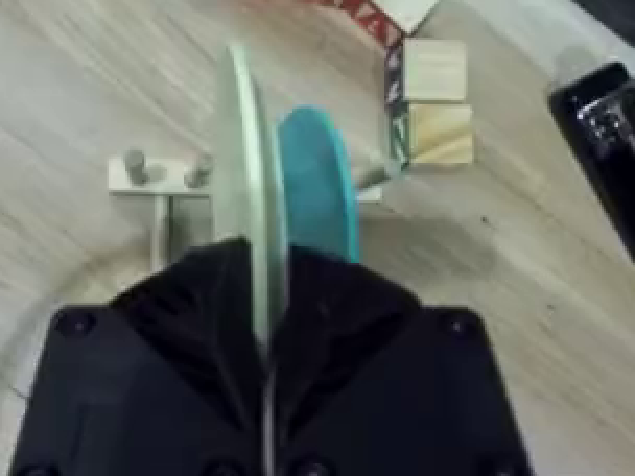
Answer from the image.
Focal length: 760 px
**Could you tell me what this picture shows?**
A dark gripper holds a pale green plate on edge beside a teal one at a light-coloured rack, with wooden blocks and a black object nearby on a wood-grain surface.

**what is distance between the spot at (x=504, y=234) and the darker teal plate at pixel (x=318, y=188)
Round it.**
roughly 6 inches

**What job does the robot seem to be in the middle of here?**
It seems to be placing a plate into, or taking it out of, a small rack that also holds another plate.

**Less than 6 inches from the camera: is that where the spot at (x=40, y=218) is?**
no

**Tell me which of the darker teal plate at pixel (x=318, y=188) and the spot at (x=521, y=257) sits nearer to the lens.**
the darker teal plate at pixel (x=318, y=188)

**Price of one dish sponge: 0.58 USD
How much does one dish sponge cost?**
0.58 USD

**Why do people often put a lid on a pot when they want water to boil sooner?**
The lid traps heat and steam, so the water warms up faster.

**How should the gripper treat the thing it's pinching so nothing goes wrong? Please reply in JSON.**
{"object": "pale green plate", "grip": "firm but gentle, on the rim", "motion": "move slowly and keep it upright", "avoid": "knocking the neighbouring plate or the rack"}

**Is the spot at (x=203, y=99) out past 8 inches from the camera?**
yes

